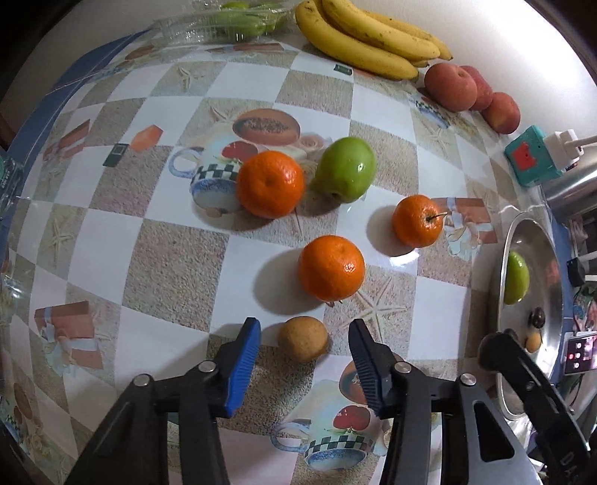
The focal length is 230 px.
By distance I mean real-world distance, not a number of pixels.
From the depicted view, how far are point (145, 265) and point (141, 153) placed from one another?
0.095 meters

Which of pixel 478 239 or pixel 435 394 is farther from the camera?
pixel 478 239

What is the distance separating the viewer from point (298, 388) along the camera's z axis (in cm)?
12.7

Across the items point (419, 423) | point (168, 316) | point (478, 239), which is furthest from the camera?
point (478, 239)

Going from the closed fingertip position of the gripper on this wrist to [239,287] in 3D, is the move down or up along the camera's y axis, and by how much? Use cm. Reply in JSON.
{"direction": "up", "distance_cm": 2.0}

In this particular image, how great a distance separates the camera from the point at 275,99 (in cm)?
16.1

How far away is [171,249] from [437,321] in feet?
0.645

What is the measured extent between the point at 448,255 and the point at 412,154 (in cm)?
9.5

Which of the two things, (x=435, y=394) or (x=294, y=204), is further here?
(x=294, y=204)

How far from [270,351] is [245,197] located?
0.295 ft

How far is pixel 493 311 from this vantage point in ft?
0.506

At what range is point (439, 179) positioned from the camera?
0.175 meters

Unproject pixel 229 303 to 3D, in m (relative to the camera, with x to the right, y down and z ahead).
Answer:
(-0.043, 0.024, 0.130)

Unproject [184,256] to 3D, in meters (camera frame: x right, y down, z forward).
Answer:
(-0.074, -0.004, 0.131)

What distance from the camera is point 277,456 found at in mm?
113

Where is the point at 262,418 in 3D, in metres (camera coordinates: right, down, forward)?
(-0.025, 0.097, 0.118)

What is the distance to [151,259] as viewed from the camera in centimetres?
12.6

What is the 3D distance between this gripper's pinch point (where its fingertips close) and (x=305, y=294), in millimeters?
17

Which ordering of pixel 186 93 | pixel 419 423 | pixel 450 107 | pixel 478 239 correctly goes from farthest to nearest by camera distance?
pixel 450 107 > pixel 478 239 > pixel 186 93 > pixel 419 423

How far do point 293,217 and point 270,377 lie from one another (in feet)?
0.336

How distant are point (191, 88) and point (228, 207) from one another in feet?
0.462

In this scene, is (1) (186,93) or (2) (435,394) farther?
(1) (186,93)

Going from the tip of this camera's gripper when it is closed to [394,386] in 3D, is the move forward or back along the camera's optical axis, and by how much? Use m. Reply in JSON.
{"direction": "back", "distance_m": 0.062}

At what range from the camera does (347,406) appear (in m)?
0.128

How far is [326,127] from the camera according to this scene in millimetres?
163

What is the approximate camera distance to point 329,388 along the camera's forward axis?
130 millimetres

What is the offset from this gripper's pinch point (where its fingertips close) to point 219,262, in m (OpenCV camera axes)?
(-0.050, -0.035, 0.004)
